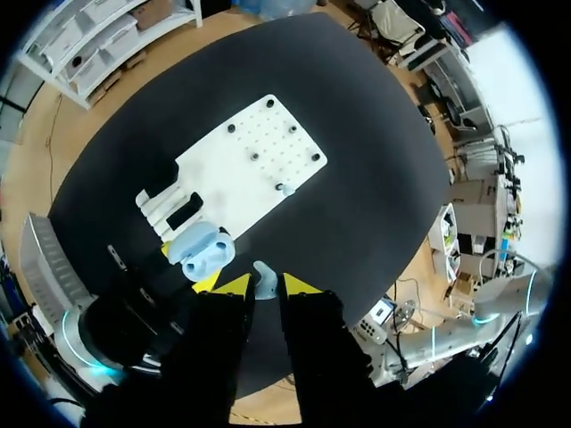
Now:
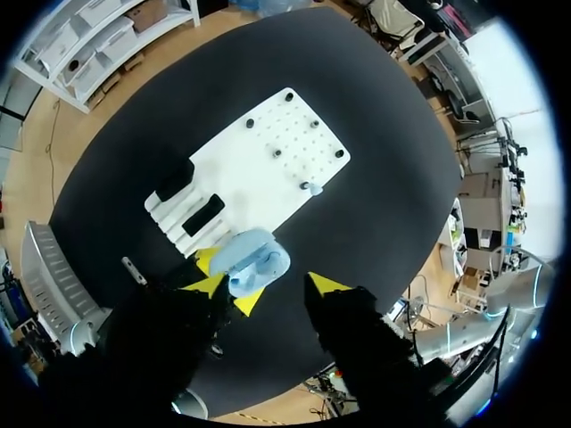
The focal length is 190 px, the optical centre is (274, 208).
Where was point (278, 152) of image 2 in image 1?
[256, 155]
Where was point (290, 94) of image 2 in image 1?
[271, 101]
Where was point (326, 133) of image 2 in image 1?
[303, 137]
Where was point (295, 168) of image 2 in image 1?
[272, 171]
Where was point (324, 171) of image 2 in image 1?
[299, 174]
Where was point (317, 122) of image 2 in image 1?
[295, 127]
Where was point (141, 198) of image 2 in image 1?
[133, 194]
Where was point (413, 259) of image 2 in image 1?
[394, 262]
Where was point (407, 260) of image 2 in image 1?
[387, 264]
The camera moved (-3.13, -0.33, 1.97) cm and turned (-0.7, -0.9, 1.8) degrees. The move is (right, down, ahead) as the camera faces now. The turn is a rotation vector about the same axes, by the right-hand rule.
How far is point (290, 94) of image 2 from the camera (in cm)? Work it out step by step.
Match in image 1: (271, 101)
Lens distortion: too large to triangulate
Depth by eye ~ 25.4 cm
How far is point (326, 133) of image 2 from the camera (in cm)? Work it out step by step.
Match in image 1: (303, 137)
Lens distortion: too large to triangulate
Depth by eye ~ 27.7 cm
